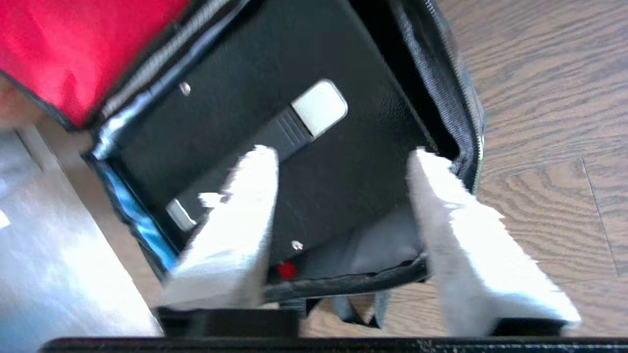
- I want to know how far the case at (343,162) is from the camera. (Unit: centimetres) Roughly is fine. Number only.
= 22
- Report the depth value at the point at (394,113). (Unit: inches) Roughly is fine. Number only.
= 8
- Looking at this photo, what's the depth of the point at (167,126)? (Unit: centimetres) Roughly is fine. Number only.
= 27
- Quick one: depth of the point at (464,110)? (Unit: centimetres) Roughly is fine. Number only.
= 17
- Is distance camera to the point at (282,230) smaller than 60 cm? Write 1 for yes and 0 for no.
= 1
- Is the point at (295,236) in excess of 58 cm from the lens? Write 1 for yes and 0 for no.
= 0
